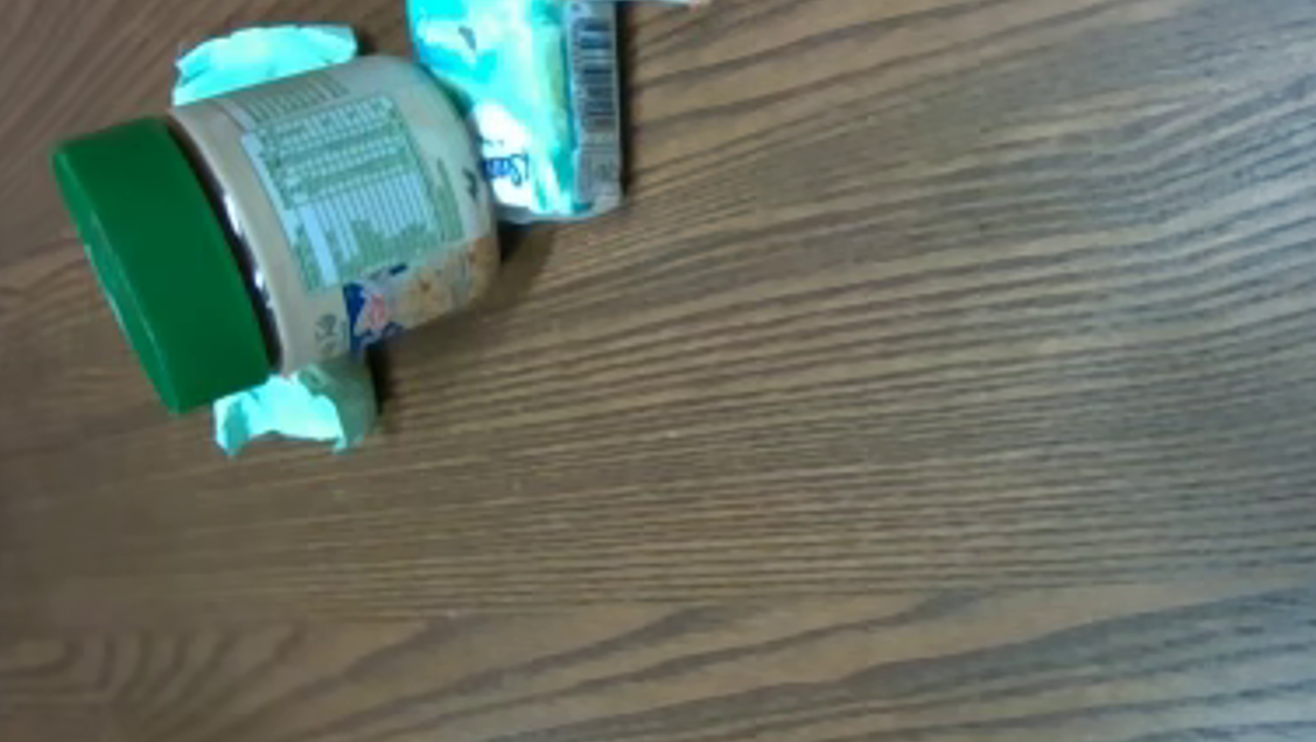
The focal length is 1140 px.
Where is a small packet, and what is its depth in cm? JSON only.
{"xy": [512, 43], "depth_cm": 25.4}
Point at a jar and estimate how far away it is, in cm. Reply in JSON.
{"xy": [278, 204], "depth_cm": 24.5}
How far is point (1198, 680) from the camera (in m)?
0.229
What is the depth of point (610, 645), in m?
0.319
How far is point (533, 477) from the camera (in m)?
0.322
